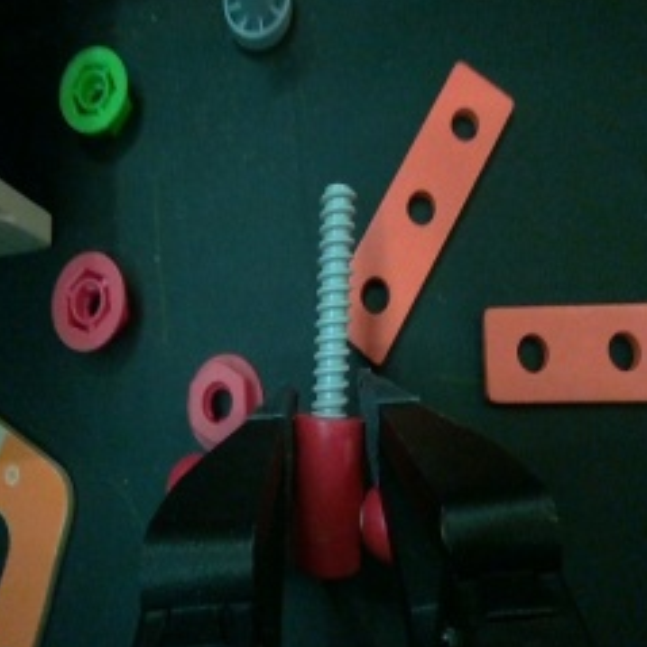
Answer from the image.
Q: If I'm looking through this camera, how far away is pixel column 466, row 266?
A) 16.3 cm
B) 8.9 cm
C) 55.2 cm
D) 30.0 cm
A: A
Q: Pixel column 196, row 55 — depth?
A) 18.9 cm
B) 33.6 cm
A: A
Q: If you stretched a string from pixel column 410, row 136 straight to pixel column 196, row 55, how long would it be?
A) 2.1 cm
B) 4.6 cm
C) 1.0 cm
D) 9.9 cm
A: D
